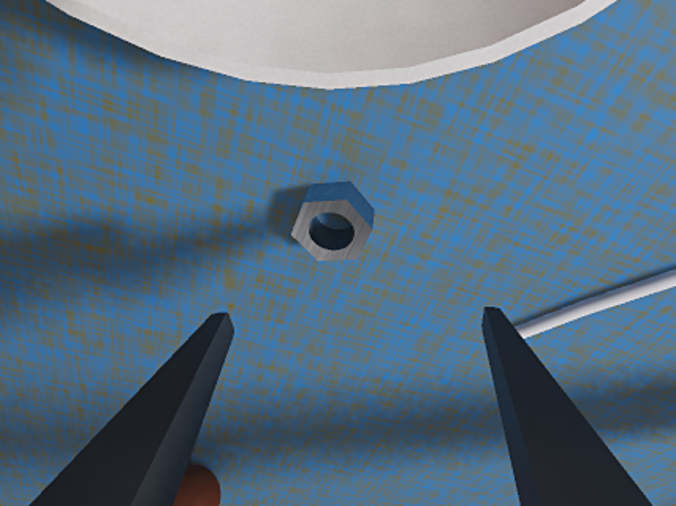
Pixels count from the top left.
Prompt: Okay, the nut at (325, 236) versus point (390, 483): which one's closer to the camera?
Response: the nut at (325, 236)

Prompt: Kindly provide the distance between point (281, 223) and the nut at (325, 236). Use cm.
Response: about 1.9 centimetres

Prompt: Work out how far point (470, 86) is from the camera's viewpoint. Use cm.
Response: about 12.1 centimetres

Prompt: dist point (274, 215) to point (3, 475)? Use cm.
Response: about 32.2 centimetres

